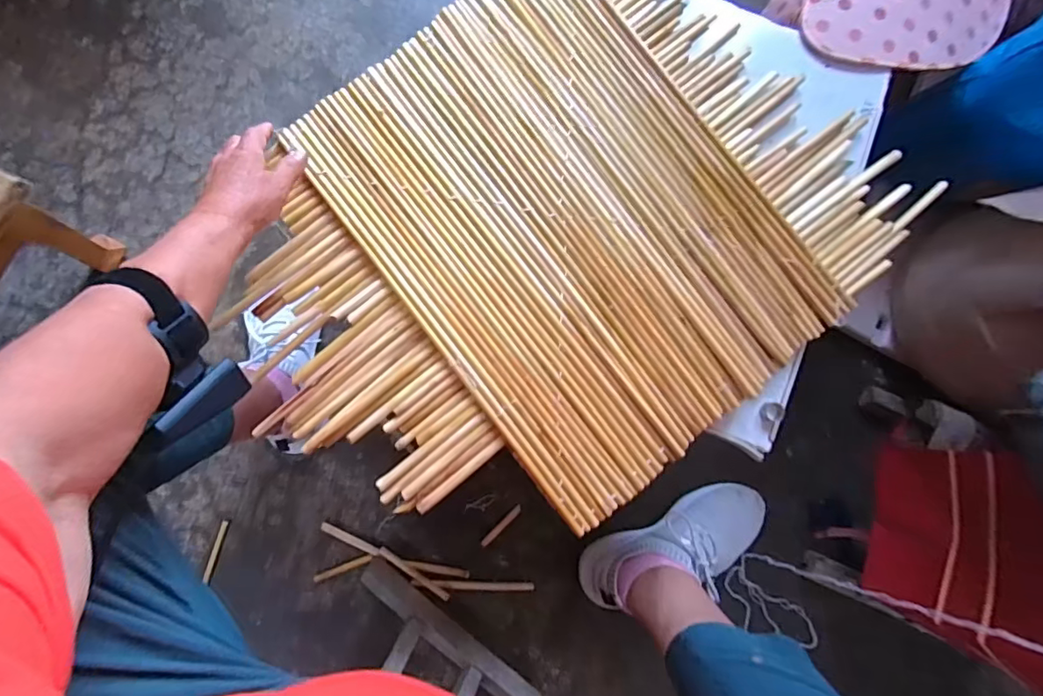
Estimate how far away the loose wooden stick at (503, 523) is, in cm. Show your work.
Edges: (521, 506), (481, 547)
True size ≈ 7.8 cm
Size in pixels = √((521 − 481)² + (547 − 506)²) = 57 px
Focal length ≈ 520 px
Distance = focal length × true size / size in pixels = 520 × 7.8 / 57 = 71.2 cm
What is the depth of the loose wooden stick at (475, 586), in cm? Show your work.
Edges: (430, 583), (534, 586)
True size ≈ 14.0 cm
Size in pixels = √((534 − 430)² + (586 − 583)²) = 104 px
Distance = focal length × true size / size in pixels = 520 × 14.0 / 104 = 70.0 cm
